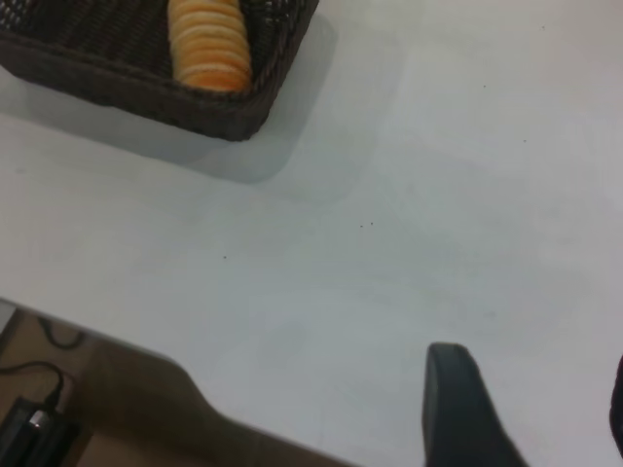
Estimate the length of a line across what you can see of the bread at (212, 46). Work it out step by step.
True size ≈ 6.3 cm
Opposite edges: (170, 46), (248, 46)
Size in the image = 248 - 170 = 78 px
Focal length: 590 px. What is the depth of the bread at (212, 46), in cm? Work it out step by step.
Distance = focal length · true size / size in the image = 590 · 6.3 / 78 = 47.7 cm
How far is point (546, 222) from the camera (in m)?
0.475
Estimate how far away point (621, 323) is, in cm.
43.9
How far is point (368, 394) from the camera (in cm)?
41.5
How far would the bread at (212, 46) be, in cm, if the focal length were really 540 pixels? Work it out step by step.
Distance = focal length · true size / size in the image = 540 · 6.3 / 78 = 43.6 cm
